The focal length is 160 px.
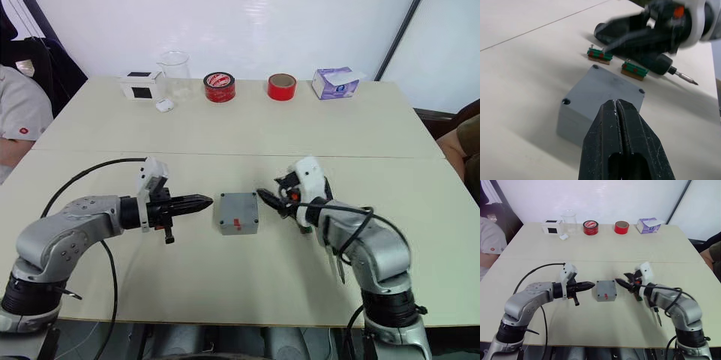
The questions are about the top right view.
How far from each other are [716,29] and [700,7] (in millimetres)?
50

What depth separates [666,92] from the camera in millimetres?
299

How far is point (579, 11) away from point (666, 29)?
12.59 inches

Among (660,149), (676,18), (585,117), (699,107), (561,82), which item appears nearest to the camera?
(660,149)

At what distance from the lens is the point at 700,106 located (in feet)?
0.988

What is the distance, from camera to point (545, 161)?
155 millimetres

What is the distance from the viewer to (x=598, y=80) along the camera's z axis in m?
0.182

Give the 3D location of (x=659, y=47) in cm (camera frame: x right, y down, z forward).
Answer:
(7.5, -5.4, 20.1)

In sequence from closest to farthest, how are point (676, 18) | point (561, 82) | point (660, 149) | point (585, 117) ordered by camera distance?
1. point (660, 149)
2. point (585, 117)
3. point (676, 18)
4. point (561, 82)

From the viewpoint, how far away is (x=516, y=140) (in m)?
0.162

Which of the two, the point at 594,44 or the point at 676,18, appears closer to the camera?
the point at 676,18

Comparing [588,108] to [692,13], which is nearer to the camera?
[588,108]

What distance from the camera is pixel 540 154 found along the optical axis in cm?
15.9

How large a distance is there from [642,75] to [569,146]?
188 mm

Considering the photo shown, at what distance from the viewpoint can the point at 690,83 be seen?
34.8cm

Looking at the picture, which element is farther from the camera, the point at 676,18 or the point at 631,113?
the point at 676,18

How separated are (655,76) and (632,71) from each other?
0.063 meters

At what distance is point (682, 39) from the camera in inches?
7.80

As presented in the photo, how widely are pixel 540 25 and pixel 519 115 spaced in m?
0.224

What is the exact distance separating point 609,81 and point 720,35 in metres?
0.173

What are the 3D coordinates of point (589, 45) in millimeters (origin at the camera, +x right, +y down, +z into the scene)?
(-23, -93, 329)

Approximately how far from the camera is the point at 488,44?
249 millimetres

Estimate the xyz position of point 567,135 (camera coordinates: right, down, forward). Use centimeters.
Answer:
(-3.6, 4.9, 17.0)
